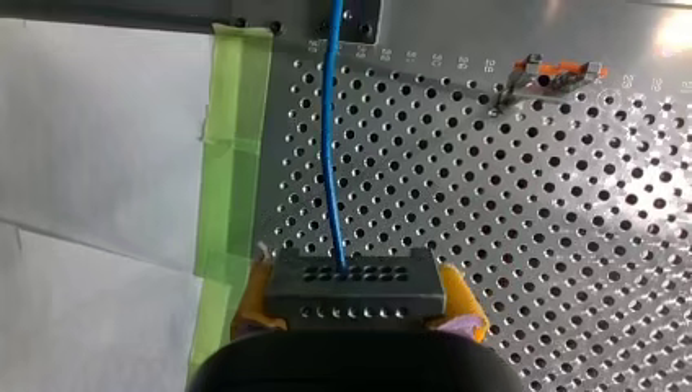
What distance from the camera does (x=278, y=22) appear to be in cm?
40.0

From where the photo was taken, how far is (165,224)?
44.3 centimetres

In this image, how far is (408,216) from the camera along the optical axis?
1.336 ft

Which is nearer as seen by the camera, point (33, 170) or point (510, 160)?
point (510, 160)

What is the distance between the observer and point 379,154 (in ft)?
1.315

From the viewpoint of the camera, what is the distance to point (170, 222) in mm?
442

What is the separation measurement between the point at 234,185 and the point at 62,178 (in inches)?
6.76

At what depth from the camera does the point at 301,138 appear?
1.345ft

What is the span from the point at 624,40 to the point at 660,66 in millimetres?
32

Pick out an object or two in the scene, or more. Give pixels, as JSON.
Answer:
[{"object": "black connector", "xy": [356, 283]}, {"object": "orange-and-metal clip", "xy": [547, 75]}]

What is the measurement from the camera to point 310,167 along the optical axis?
0.417 m

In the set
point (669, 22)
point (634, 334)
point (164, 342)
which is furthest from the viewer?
point (164, 342)

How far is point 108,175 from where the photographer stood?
1.474 ft

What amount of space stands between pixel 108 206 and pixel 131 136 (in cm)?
7.0

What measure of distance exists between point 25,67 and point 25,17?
0.045 meters

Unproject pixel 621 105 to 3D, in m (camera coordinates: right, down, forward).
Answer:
(0.202, -0.077, 0.365)

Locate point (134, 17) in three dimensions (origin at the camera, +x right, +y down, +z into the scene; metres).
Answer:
(-0.186, -0.168, 0.430)

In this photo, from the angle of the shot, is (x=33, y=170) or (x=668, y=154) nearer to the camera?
(x=668, y=154)
